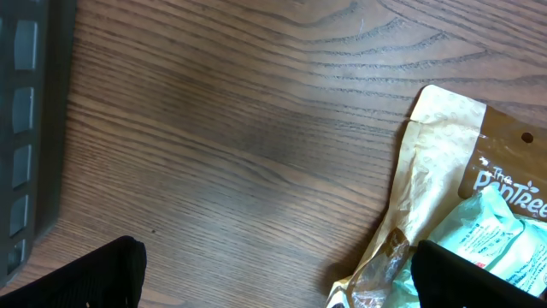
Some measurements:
How far ahead of your fingertips is the snack bag at (472, 150), counting only the way the gripper faces? Use a full sentence. Answer: Measured along the approach axis, the fingertips are short of the snack bag at (472, 150) by 10.0 cm.
Looking at the gripper, is the snack bag at (472, 150) off to its left or its right? Tell me briefly. Answer: The snack bag at (472, 150) lies to the gripper's right.
